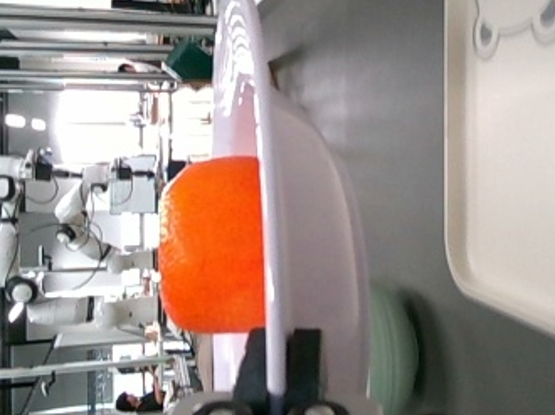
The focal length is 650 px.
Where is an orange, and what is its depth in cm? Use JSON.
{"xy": [212, 207], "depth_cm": 22.0}
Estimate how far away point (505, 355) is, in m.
0.403
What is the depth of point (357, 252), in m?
0.182
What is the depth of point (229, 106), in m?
0.291
